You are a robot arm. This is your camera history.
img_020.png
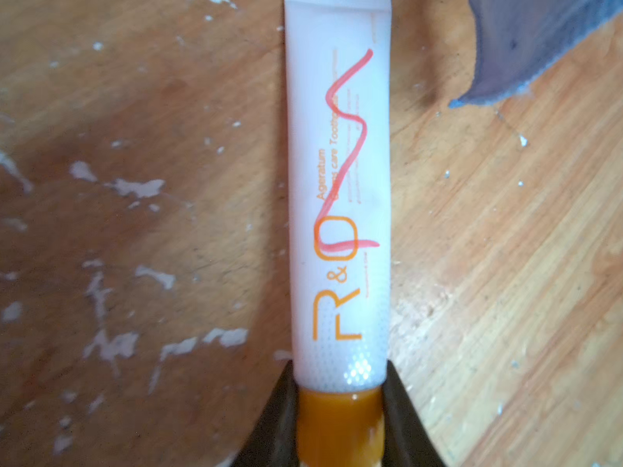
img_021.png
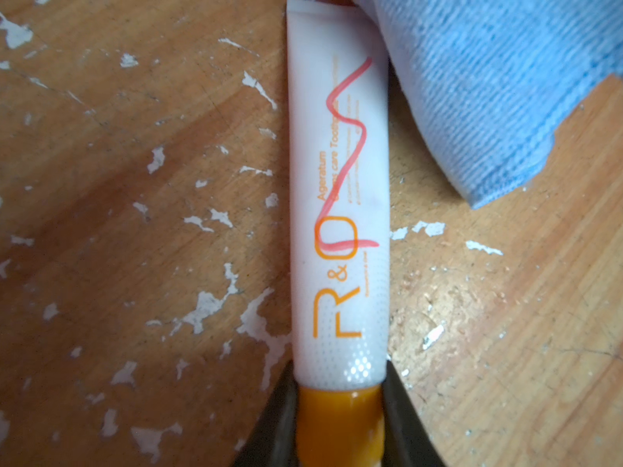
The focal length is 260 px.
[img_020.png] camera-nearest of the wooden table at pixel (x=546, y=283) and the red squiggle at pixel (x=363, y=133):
the red squiggle
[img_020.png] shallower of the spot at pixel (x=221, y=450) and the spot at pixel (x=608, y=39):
the spot at pixel (x=221, y=450)
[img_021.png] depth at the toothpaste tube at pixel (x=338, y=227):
8.7 cm
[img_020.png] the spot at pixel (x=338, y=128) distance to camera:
9.2 cm
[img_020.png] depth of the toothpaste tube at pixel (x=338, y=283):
8.3 cm
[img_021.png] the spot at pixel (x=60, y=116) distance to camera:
11.5 cm
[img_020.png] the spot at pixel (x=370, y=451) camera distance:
7.4 cm
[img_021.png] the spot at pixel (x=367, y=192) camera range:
9.0 cm
